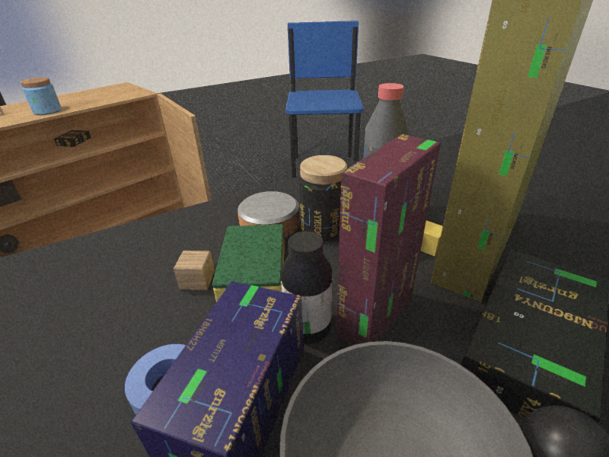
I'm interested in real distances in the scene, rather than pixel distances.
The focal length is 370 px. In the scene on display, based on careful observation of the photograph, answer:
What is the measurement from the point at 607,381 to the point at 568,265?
162 millimetres

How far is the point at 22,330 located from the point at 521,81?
0.516 metres

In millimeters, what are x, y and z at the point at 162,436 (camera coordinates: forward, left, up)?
(225, 86, -125)

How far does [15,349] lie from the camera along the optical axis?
366 millimetres

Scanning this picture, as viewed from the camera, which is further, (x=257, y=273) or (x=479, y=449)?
(x=257, y=273)

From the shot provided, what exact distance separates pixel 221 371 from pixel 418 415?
0.158 m

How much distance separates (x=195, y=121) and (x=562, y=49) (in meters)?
1.038

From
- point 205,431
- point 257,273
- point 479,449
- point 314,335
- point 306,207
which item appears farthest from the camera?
point 306,207

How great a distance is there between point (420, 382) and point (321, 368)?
0.271 feet

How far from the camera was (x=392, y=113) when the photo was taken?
0.466 metres

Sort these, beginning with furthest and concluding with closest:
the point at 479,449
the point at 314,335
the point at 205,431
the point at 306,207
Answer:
the point at 306,207
the point at 314,335
the point at 479,449
the point at 205,431

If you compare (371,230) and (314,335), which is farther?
(314,335)

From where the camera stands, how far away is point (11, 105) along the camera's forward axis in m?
1.281

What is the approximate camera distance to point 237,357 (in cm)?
26.5

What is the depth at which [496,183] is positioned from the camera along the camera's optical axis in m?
0.331

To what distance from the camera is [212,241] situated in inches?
19.98

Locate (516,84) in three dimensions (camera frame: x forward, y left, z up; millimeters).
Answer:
(287, -163, 111)

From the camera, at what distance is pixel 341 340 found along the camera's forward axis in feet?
1.190

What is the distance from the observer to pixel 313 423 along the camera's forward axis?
0.276 meters

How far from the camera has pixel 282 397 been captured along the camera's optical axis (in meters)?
0.309

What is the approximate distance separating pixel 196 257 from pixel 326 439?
23.9 cm

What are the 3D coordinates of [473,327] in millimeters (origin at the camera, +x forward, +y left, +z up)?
(373, -169, -99)

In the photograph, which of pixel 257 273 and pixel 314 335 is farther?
pixel 257 273
